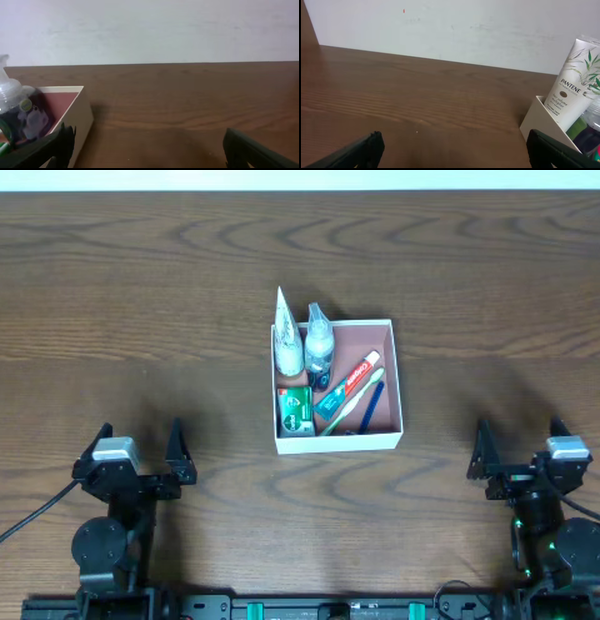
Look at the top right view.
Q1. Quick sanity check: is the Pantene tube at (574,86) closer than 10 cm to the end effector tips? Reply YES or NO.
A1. NO.

